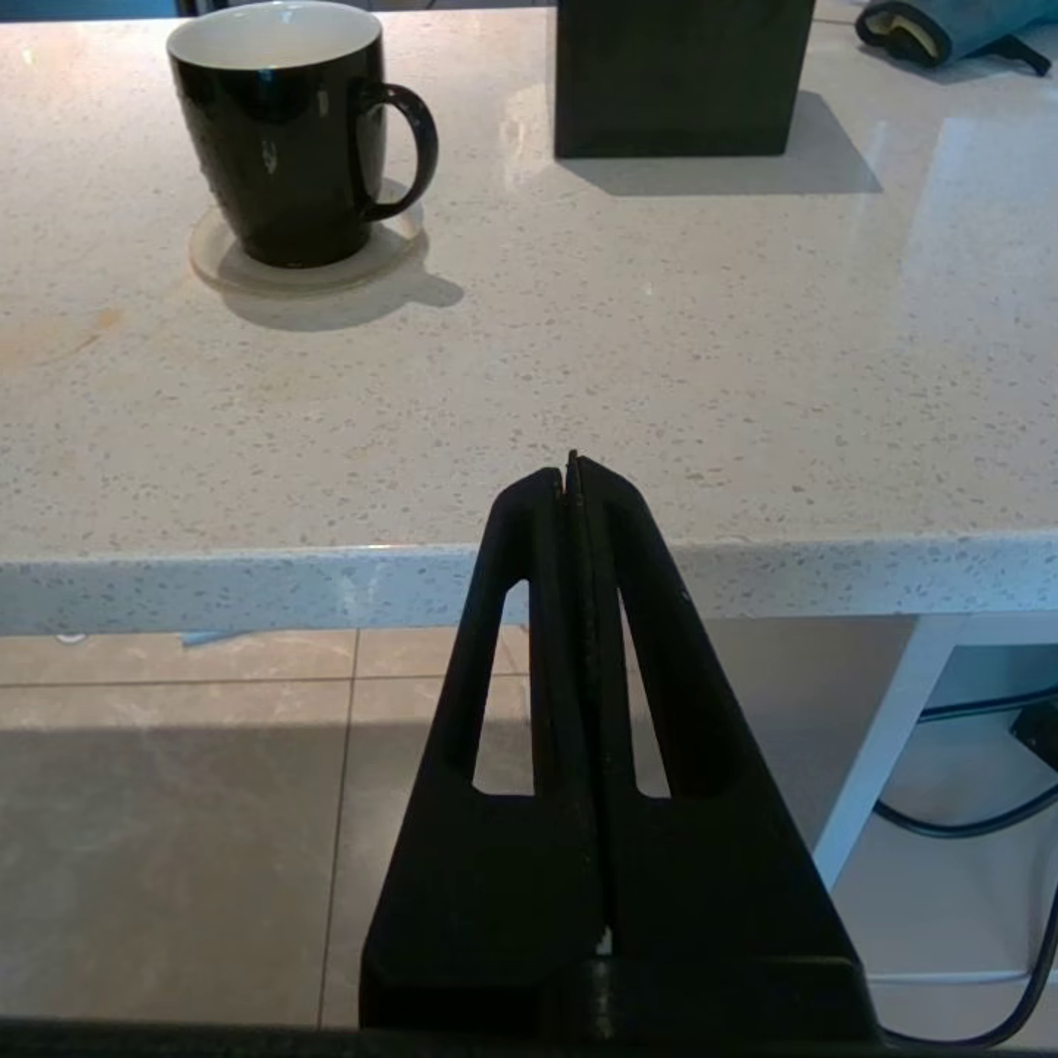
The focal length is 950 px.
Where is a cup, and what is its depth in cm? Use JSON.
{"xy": [285, 90], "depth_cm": 35.9}
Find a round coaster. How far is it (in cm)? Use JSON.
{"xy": [227, 269], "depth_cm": 41.1}
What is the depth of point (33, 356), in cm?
37.5
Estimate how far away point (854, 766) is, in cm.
37.9
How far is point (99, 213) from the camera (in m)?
0.454
